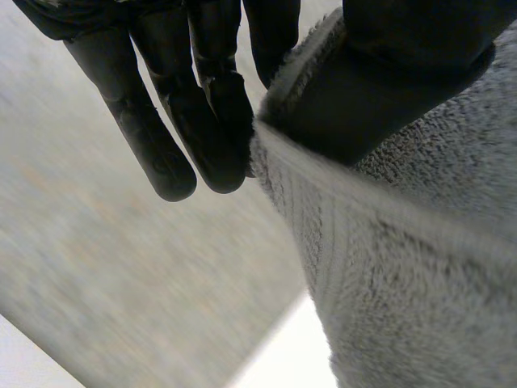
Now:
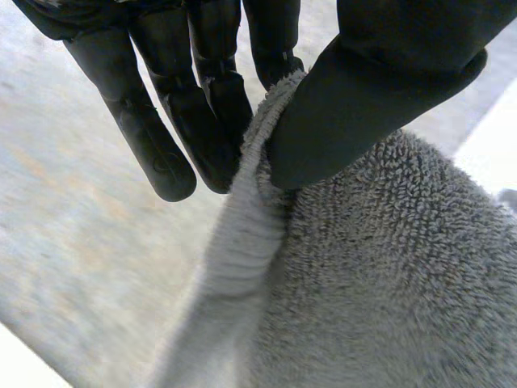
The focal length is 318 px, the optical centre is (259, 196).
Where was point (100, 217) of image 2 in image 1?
[91, 218]
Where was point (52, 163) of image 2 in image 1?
[46, 170]
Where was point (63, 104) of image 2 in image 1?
[56, 116]
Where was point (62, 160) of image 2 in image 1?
[56, 167]
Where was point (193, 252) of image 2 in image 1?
[176, 249]
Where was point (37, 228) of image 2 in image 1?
[33, 228]
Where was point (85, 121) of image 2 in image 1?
[76, 131]
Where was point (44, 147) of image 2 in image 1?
[38, 155]
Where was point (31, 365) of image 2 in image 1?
[28, 353]
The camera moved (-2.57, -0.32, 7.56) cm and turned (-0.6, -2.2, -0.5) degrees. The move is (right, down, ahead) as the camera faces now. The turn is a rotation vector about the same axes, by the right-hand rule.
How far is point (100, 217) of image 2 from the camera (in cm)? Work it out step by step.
In image 1: (91, 218)
Lens distortion: small
Corrected for the turn = (91, 218) rotated by (0.6, 2.2, 0.5) degrees = (106, 213)
Parallax in x = 106 - 100 = 6 px, too small to triangulate
Depth ≈ 58.9 cm
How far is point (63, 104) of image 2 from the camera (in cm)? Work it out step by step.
In image 1: (56, 116)
Lens distortion: small
Corrected for the turn = (56, 116) rotated by (0.6, 2.2, 0.5) degrees = (73, 113)
Parallax in x = 73 - 63 = 10 px
Pixels from centre = 73 - 259 = -186 px
Depth = (focal length · move right - pixels from centre · move ahead) / parallax = (318 · (-2.57) - (-186) · 7.56) / 10 = (-817.26 - (-1406.16)) / 10 = 588.9 / 10 = 58.9 cm
